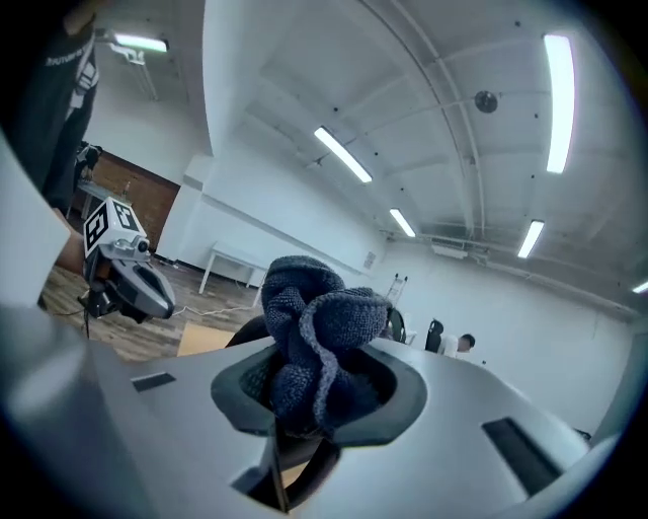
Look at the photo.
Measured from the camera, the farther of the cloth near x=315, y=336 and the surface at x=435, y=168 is the surface at x=435, y=168.
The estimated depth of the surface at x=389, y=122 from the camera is 1.74 m.
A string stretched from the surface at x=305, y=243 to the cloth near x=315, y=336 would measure 3.74 m.
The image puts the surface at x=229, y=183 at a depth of 2.60 m.
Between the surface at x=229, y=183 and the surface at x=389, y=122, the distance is 3.01 m.
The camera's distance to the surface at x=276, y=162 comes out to 2.93 m.
